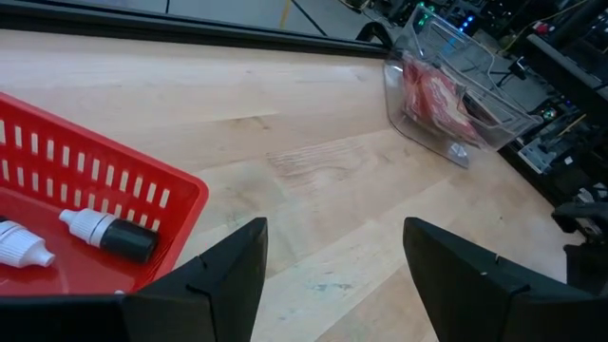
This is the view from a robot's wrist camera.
<question>State the distance between the gripper fingertips and the basket @ 85,205. (Unit: mm) Tell me briefly.</question>
<answer>Distance is 141 millimeters.</answer>
<question>To line the hand up with the white tube @ 19,249, how far left or right, and how far up or down? (Unit: mm) Tell me briefly.</question>
<answer>138 millimeters to the left and 22 millimeters down, then it's aligned.</answer>
<question>From the wrist camera, does the red packet @ 432,95 show up left or right of the gripper? Tell me briefly.</question>
<answer>Right, that's it.</answer>
<question>As viewed from the wrist camera, by how much is the red packet @ 432,95 above or below the gripper's line? (Unit: mm) Tell me briefly.</question>
<answer>Go 12 millimeters up.</answer>
